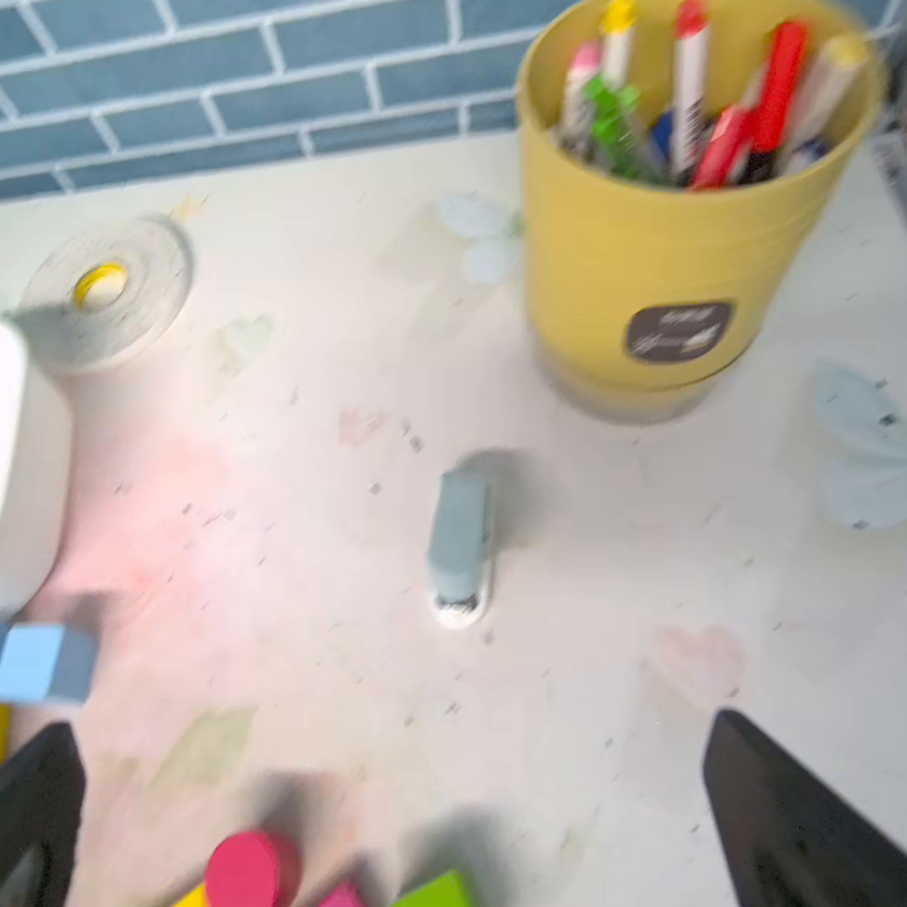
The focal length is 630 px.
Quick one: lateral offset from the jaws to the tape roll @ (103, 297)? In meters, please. Left 0.20 m
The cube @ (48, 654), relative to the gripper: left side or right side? Left
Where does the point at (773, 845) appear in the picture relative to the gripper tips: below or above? Below
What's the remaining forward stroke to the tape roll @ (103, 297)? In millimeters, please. 368 mm
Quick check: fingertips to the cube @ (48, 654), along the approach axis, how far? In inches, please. 6 in
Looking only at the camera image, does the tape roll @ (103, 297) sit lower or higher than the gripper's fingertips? Higher
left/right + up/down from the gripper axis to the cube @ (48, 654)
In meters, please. Left 0.16 m; down 0.16 m
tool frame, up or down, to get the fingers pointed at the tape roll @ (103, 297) Down
